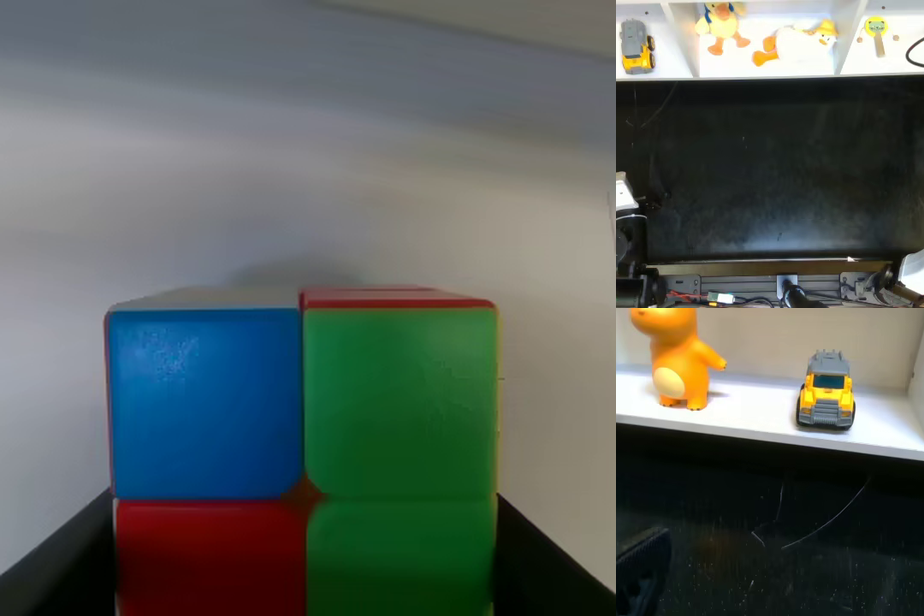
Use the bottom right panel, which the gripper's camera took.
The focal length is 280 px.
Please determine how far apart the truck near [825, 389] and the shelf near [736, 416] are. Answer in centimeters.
Straight line: 11.5 cm.
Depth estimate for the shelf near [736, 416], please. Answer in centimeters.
It's 33.7 cm away.
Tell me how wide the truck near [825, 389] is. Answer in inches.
About 2.1 in across.
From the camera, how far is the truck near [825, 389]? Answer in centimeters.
Looks like 28.9 cm.
